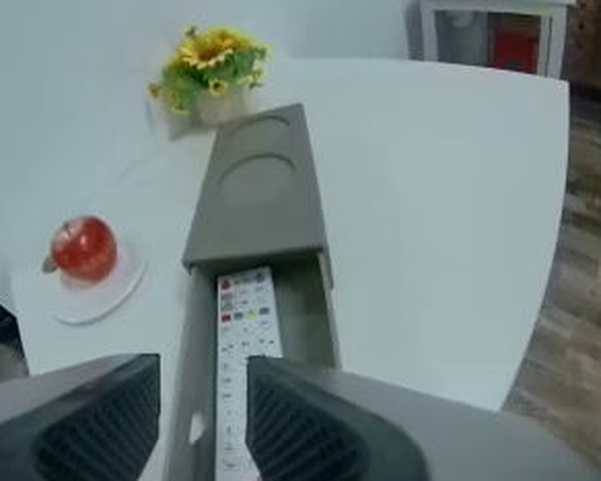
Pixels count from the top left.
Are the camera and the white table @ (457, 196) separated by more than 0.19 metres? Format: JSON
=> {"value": true}
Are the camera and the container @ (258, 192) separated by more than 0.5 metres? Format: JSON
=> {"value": false}
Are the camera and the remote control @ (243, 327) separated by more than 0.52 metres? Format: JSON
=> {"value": false}
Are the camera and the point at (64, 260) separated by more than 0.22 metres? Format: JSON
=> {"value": true}
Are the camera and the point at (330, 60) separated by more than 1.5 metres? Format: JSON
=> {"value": false}
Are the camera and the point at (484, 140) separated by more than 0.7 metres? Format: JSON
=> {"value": false}
